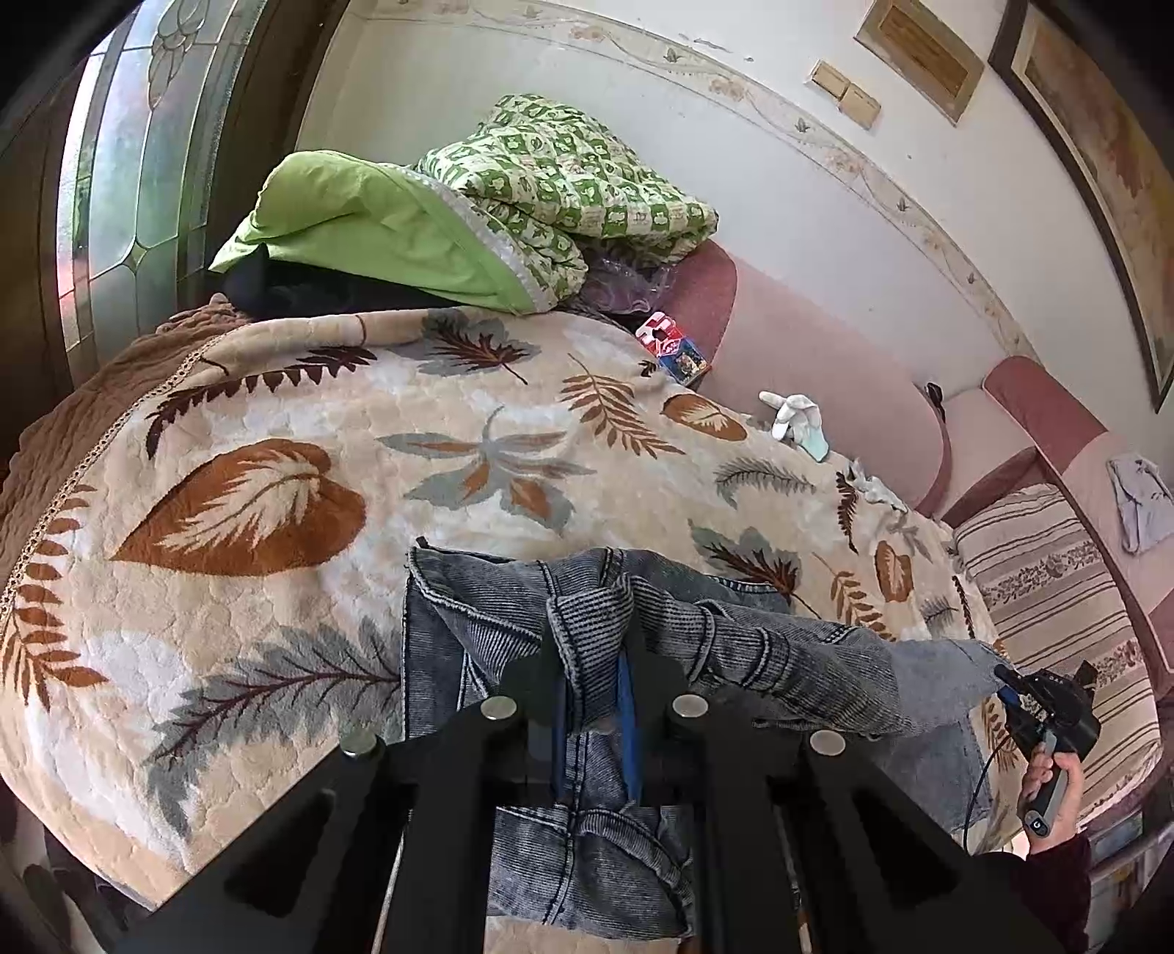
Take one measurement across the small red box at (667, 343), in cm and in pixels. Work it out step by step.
Physical size ≈ 12.4 cm
Edges: (646, 319), (699, 379)
Size in the image = √((699 − 646)² + (379 − 319)²) = 80 px
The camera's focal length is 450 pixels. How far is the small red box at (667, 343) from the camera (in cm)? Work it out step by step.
Depth = focal length × physical size / size in the image = 450 × 12.4 / 80 = 69.8 cm
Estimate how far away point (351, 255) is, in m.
0.371
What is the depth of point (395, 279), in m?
0.404
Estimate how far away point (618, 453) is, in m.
0.437
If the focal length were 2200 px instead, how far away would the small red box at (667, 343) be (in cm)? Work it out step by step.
Depth = focal length × physical size / size in the image = 2200 × 12.4 / 80 = 341.0 cm
